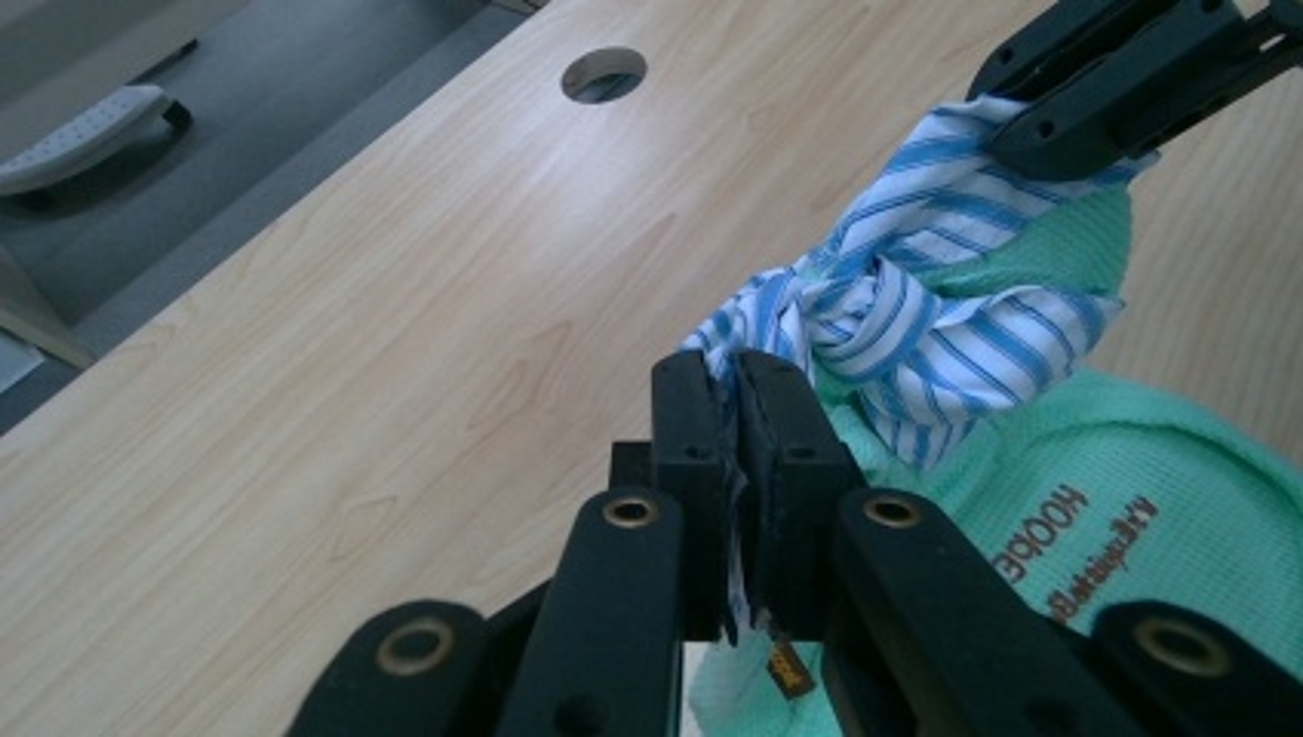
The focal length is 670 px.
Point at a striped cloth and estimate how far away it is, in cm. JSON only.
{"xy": [938, 360], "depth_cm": 13.7}
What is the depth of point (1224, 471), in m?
0.200
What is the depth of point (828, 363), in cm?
13.2
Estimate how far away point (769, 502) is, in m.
0.077
